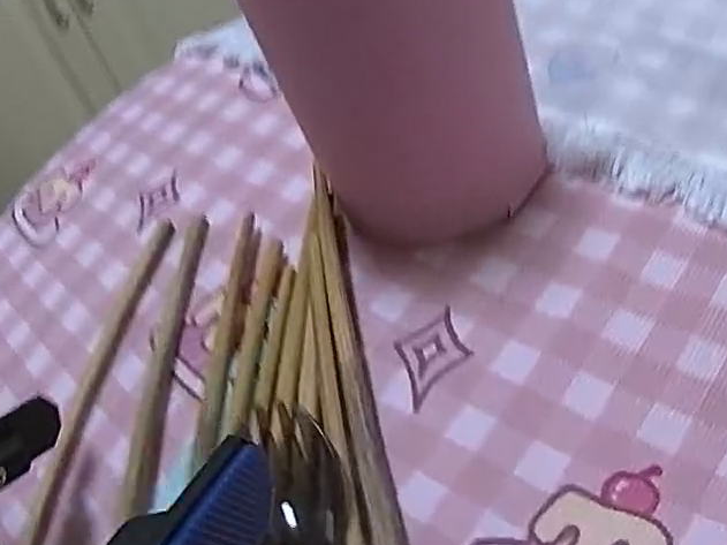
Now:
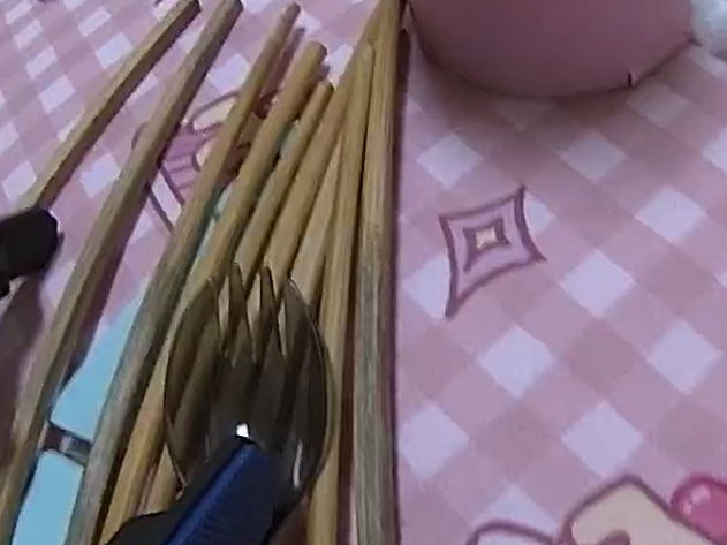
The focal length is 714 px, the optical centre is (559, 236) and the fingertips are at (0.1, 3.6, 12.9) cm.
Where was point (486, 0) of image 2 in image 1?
[389, 182]
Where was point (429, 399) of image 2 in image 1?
[414, 468]
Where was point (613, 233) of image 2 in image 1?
[520, 323]
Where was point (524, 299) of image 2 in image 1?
[467, 384]
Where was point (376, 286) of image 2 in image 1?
[359, 401]
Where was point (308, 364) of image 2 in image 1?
[323, 460]
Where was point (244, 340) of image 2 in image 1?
[275, 453]
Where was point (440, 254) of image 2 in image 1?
[400, 369]
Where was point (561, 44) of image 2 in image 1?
[453, 201]
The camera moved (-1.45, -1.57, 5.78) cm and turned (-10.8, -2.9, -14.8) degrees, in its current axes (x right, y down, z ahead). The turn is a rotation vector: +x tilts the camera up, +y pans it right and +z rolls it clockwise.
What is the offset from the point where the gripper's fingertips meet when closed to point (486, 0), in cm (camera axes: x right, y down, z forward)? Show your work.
Match in image 1: (389, 182)
Lens distortion: too large to triangulate
Estimated depth ≈ 15.8 cm
Right of the camera ≈ -1.7 cm
Down from the camera ≈ -5.4 cm
Offset = (right, down, depth) − fingertips = (-1.7, -5.4, 15.8) − (0.1, 3.6, 12.9) = (-1.8, -9.0, 2.9) cm
Between the fingers? no
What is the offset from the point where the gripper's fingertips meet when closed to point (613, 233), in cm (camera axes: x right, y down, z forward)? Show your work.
Match in image 1: (520, 323)
Lens distortion: small
Without the rotation = (520, 323) rotated by (10.8, 2.9, 14.8) degrees = (552, 181)
Parallax in x = 552 − 613 = -61 px
Pixels from centre = 552 − 559 = -7 px
Depth = (focal length × move right − pixels from centre × move ahead) / parallax = (714 × (-1.45) − (-7) × 5.78) / (-61) = (-1035.3 − (-40.46)) / (-61) = -994.84 / (-61) = 16.3 cm
Right of the camera = (x − centre x) × depth / focal length = (613 − 559) × 16.3 / 714 = 1.2 cm
Down from the camera = (y − centre y) × depth / focal length = (233 − 236) × 16.3 / 714 = -0.1 cm
Offset = (right, down, depth) − fingertips = (1.2, -0.1, 16.3) − (0.1, 3.6, 12.9) = (1.1, -3.7, 3.4) cm
Between the fingers? no
